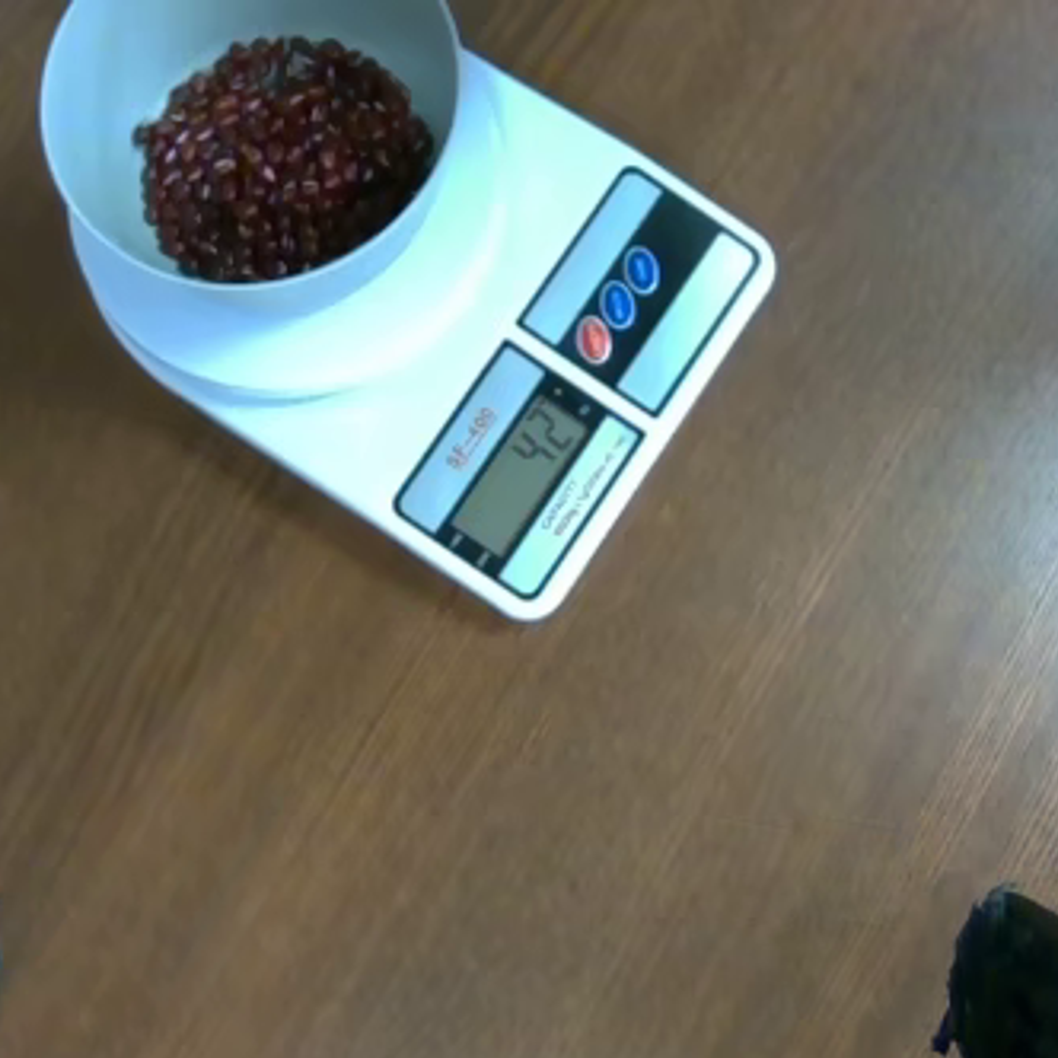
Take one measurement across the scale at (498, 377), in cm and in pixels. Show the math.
Real size ~ 15.3 cm
Opposite edges: (284, 463), (533, 89)
Apparent size = sqrt((533 - 284)**2 + (463 - 89)**2) = 449 px
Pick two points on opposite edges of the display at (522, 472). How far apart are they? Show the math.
Real size ~ 5.1 cm
Opposite edges: (477, 539), (566, 411)
Apparent size = sqrt((566 - 477)**2 + (539 - 411)**2) = 156 px
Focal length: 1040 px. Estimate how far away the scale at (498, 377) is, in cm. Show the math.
Distance from the camera = focal length * real size / apparent size = 1040 * 15.3 / 449 = 35.4 cm
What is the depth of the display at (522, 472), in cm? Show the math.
Distance from the camera = focal length * real size / apparent size = 1040 * 5.1 / 156 = 34.0 cm
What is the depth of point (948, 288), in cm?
35.8
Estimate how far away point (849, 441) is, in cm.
35.2
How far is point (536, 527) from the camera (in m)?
0.335
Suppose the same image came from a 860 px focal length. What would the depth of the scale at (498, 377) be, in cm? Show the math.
Distance from the camera = focal length * real size / apparent size = 860 * 15.3 / 449 = 29.3 cm
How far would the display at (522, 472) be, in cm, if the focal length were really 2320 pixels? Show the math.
Distance from the camera = focal length * real size / apparent size = 2320 * 5.1 / 156 = 75.8 cm
